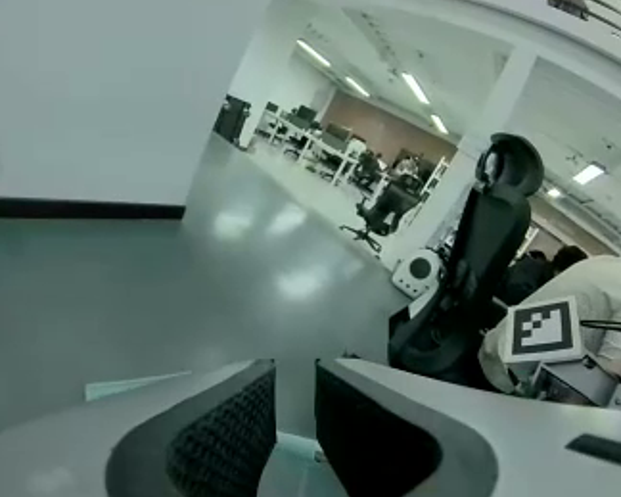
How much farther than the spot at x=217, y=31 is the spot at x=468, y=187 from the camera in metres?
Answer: 1.18
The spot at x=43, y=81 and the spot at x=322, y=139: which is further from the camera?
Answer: spot at x=322, y=139
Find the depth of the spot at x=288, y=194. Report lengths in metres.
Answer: 3.56
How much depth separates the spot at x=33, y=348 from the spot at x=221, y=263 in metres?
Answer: 0.95
